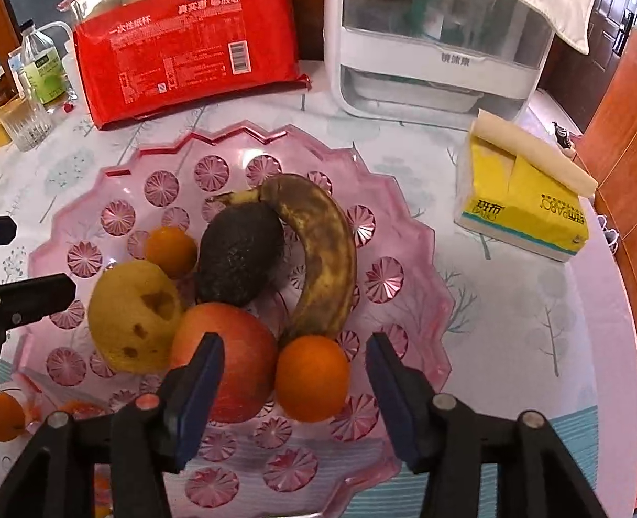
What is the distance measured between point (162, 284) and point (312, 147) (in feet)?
0.471

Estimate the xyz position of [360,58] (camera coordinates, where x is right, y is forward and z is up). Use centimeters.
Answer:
(4.5, 27.1, 19.8)

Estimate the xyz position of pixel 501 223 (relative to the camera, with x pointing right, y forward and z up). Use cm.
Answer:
(16.3, 25.0, 3.1)

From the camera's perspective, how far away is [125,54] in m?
0.274

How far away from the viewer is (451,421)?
0.069 meters

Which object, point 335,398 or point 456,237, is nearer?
point 335,398

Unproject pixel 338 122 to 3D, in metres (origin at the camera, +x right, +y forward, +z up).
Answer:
(0.025, 0.348, 0.158)

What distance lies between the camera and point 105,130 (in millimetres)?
348

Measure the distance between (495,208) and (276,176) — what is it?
18.2 cm

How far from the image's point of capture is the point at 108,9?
0.773 feet

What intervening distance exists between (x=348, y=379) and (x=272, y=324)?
0.088 m

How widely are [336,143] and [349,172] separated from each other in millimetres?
126

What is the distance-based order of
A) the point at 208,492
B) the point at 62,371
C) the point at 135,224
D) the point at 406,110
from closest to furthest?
the point at 208,492, the point at 62,371, the point at 135,224, the point at 406,110

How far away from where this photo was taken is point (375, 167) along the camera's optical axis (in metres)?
0.310

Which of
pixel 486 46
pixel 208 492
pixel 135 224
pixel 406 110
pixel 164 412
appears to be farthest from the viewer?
pixel 406 110

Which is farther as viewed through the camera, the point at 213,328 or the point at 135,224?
the point at 135,224

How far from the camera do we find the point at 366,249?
0.209 meters

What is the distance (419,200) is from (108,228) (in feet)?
0.896

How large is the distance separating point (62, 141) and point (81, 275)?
1.053ft

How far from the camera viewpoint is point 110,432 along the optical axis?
2.32 inches

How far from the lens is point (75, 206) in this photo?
191mm

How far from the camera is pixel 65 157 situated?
1.058 ft

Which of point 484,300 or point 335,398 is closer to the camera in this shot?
point 335,398
